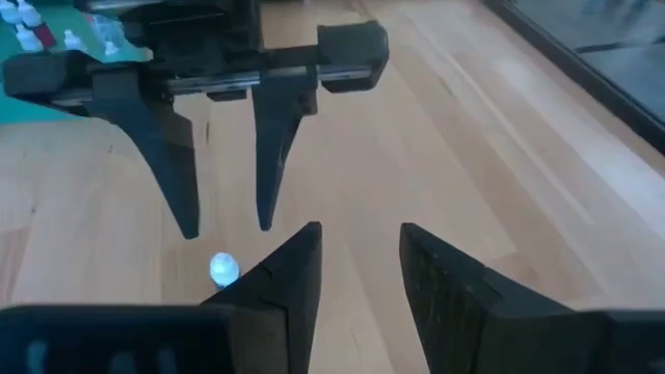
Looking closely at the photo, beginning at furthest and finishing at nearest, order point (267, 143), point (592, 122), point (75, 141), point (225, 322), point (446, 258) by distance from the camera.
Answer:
point (592, 122), point (75, 141), point (267, 143), point (446, 258), point (225, 322)

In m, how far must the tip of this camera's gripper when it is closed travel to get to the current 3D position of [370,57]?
0.096

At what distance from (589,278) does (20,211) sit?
18.23 inches

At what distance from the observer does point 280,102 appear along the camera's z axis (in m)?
0.167

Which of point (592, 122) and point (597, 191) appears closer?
point (597, 191)

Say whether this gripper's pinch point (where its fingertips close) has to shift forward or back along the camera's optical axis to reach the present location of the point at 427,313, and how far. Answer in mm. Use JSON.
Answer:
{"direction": "back", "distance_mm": 26}

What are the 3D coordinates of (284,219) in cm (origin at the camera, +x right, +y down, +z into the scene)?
(-3.9, 2.9, 28.3)

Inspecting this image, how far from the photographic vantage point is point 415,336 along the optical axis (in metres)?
0.234

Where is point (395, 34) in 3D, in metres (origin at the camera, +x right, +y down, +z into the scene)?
(0.095, -0.221, 0.495)

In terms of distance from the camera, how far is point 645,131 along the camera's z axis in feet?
1.295

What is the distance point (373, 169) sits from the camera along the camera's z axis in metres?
0.327

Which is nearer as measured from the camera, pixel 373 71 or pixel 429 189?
pixel 373 71

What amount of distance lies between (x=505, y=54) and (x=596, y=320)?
1.792 feet

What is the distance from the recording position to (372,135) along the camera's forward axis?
0.357m

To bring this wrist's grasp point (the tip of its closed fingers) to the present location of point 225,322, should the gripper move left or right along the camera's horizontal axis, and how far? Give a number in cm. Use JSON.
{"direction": "left", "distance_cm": 2.2}

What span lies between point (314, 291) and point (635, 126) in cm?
49.6

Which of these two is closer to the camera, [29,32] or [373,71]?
[373,71]

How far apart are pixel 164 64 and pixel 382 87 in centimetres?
29.2

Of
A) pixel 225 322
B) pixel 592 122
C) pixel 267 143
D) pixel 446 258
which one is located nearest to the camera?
pixel 225 322

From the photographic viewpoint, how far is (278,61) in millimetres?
170

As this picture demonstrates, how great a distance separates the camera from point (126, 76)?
159 mm

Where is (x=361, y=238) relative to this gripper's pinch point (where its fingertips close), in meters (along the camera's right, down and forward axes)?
(0.014, 0.025, 0.170)

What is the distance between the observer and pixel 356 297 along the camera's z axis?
24.8 centimetres

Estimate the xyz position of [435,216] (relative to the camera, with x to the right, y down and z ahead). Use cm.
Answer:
(9.3, 2.8, 29.9)

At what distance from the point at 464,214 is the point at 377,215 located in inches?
3.18

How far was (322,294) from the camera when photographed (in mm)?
247

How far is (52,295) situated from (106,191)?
0.089 metres
